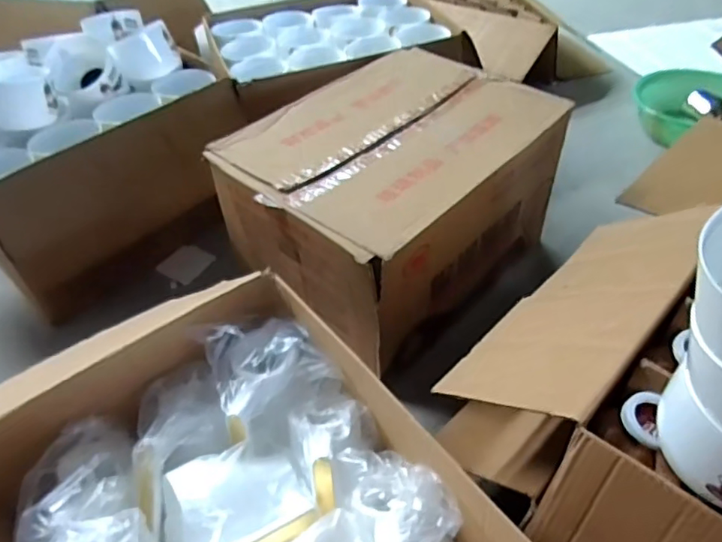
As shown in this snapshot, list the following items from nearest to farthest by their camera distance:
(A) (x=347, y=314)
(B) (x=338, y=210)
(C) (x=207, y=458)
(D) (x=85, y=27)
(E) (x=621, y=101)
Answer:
(C) (x=207, y=458)
(B) (x=338, y=210)
(A) (x=347, y=314)
(D) (x=85, y=27)
(E) (x=621, y=101)

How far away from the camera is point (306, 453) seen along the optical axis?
2.270ft

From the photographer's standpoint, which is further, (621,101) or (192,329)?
(621,101)

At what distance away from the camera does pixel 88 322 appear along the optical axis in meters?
1.301

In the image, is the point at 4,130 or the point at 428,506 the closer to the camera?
the point at 428,506

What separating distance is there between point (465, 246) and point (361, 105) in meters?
0.393

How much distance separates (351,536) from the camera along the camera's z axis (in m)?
0.611

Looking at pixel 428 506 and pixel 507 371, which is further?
pixel 507 371

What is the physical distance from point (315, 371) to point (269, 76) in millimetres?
828

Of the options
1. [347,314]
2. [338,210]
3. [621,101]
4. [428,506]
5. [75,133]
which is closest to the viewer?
[428,506]

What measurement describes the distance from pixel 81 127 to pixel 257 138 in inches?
15.83

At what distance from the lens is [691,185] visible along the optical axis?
137.4 cm

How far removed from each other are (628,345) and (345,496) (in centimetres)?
37.2

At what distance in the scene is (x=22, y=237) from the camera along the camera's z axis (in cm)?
112.1

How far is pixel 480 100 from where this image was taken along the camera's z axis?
113.2 cm

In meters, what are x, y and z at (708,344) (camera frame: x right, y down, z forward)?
(0.260, 0.055, 0.415)

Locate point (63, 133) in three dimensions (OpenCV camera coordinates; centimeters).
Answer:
(-61.7, -28.4, 115.0)

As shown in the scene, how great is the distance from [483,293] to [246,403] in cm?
64.2

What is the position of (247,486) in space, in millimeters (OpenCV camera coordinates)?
(-134, 254, 655)

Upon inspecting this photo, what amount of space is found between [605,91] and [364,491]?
6.065 ft

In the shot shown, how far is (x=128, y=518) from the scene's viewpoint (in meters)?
0.600

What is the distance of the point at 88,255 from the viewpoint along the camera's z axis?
1.240 metres

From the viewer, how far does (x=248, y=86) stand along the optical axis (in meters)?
1.282
